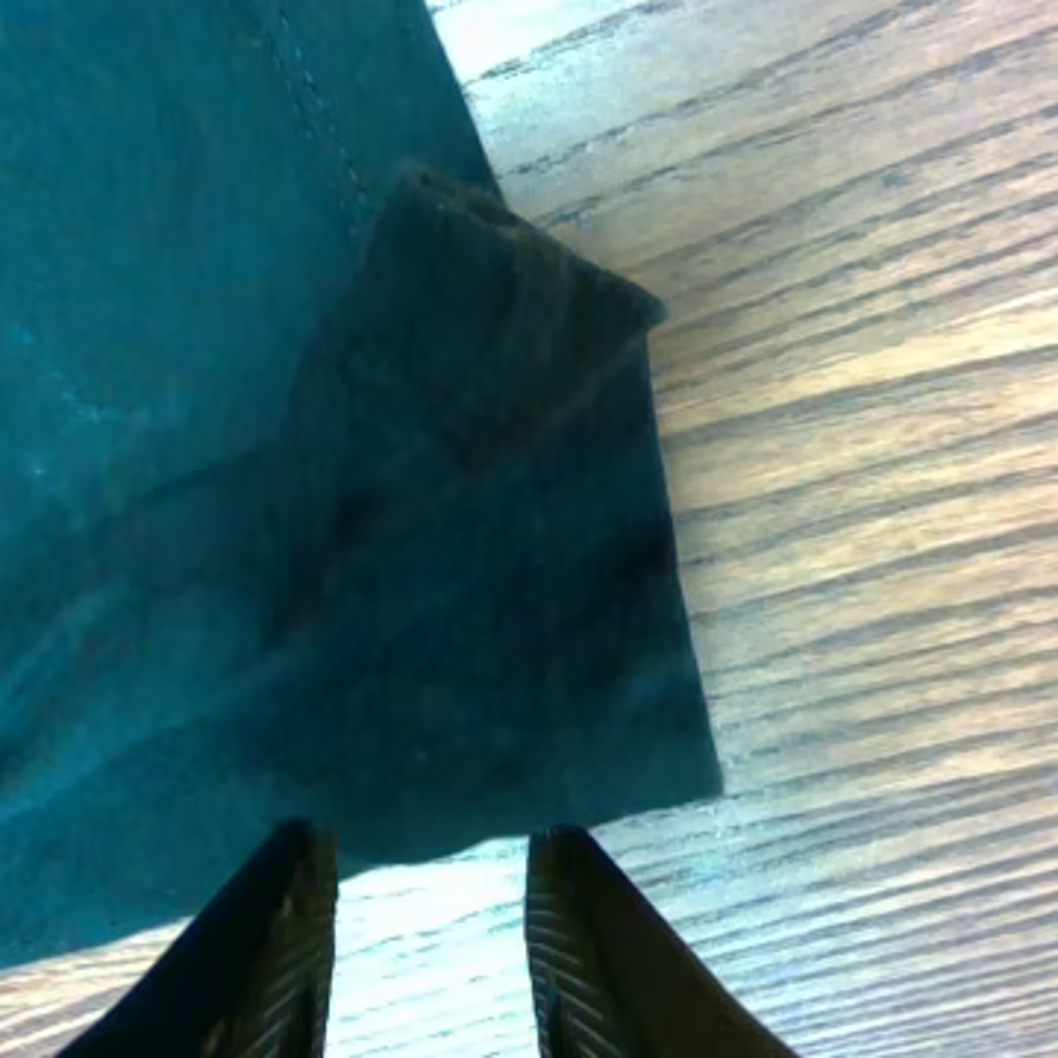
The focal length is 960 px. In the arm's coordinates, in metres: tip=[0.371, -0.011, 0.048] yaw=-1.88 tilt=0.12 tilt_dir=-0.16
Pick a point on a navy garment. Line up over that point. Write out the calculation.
Navy garment: pixel (86, 515)
Where the gripper would land: (434, 645)
Error right in the picture ≈ -0.052 m
Error up in the picture ≈ 0.019 m
Picture right, in the arm's axes = (cos(yaw), sin(yaw)) = (cos(-1.88), sin(-1.88)) = (-0.304, -0.953)
Picture up, in the arm's axes = (-sin(yaw), cos(yaw)) = (0.953, -0.304)
Move = error right × picture right + error up × picture up = -0.052 × (-0.304, -0.953) + 0.019 × (0.953, -0.304) = (0.034, 0.044) m
Goal = tip + move = (0.371, -0.011) + (0.034, 0.044) = (0.405, 0.033) m
Length of the move = √(0.034² + 0.044²) = 0.056 m
Lined up before the move (within 0.02 m)? 0.056 ≥ 0.02, so no
